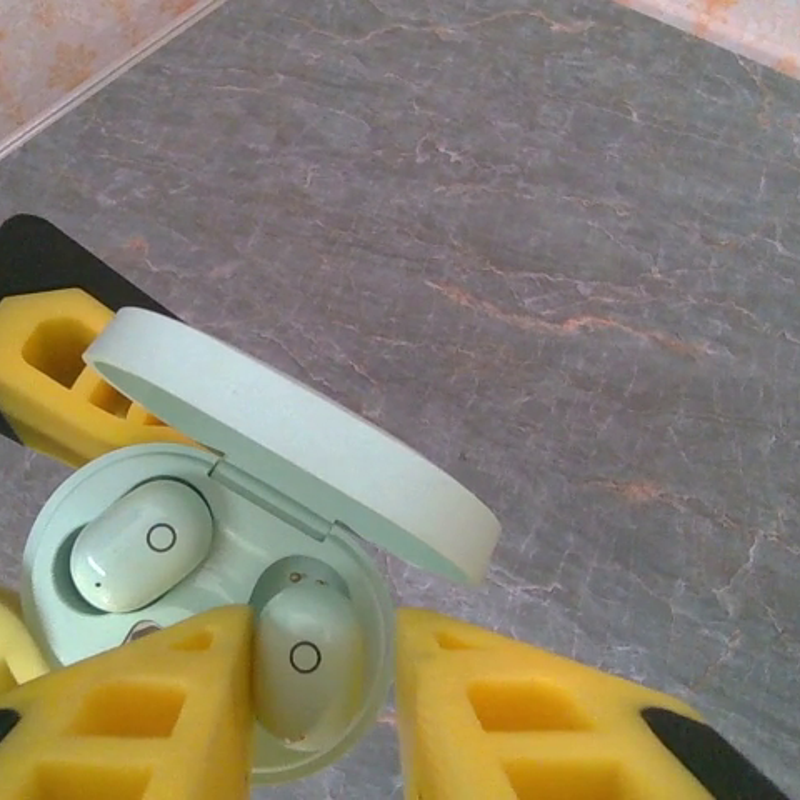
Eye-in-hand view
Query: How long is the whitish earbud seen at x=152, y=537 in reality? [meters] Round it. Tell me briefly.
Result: 0.02 meters end to end.
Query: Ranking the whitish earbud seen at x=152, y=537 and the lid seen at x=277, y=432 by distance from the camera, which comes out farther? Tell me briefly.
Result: The more distant is the whitish earbud.
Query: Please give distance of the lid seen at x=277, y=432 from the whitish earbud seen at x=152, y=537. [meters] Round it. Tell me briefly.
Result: My estimate is 0.03 meters.
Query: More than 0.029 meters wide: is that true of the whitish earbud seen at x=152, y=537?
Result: No
